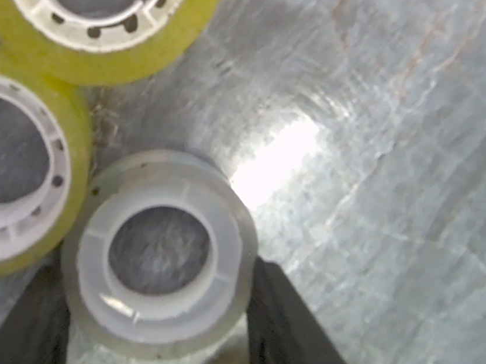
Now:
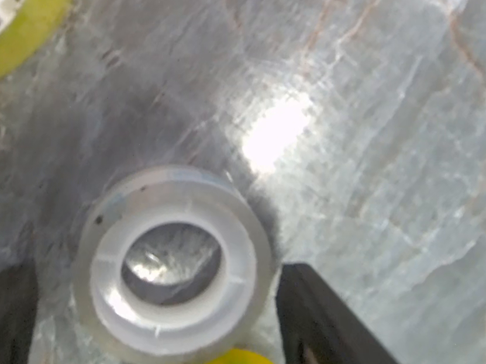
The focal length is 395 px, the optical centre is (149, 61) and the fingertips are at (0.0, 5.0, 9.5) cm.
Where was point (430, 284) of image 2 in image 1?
out of view
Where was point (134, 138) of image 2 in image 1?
[236, 146]
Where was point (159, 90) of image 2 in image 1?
[265, 102]
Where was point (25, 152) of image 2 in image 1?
[134, 151]
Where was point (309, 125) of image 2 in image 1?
[400, 148]
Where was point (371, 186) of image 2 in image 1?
[453, 212]
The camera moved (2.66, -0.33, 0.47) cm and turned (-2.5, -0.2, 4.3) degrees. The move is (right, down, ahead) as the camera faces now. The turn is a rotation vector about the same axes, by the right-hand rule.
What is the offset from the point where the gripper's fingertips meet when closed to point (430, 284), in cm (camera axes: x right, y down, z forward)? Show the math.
Same point in image 1: out of view, so can't triangulate
Depth by eye ≈ 10.8 cm
Right of the camera ≈ 7.7 cm
Down from the camera ≈ 5.7 cm
From the fingertips = (right, down, depth) - fingertips = (7.7, 5.7, 10.8) - (0.0, 5.0, 9.5) = (7.7, 0.7, 1.3) cm
Between the fingers? no
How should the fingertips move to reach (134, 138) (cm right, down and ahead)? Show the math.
Same point in image 1: (236, 146)
Lens distortion: small
Without the rotation = (236, 146) rotated by (2.5, 0.2, -4.3) degrees = (242, 121)
Parallax in x = 242 - 134 = 108 px
Pixels from centre = 242 - 149 = 93 px
Depth = (focal length * move right - pixels from centre * move ahead) / parallax = (395 * 2.66 - 93 * 0.47) / 108 = (1050.7 - 43.71) / 108 = 1006.99 / 108 = 9.3 cm
Right of the camera = (x - centre x) * depth / focal length = (134 - 149) * 9.3 / 395 = -0.4 cm
Down from the camera = (y - centre y) * depth / focal length = (138 - 61) * 9.3 / 395 = 1.8 cm
From the fingertips = (right, down, depth) - fingertips = (-0.4, 1.8, 9.3) - (0.0, 5.0, 9.5) = (-0.4, -3.2, -0.2) cm
Between the fingers? no
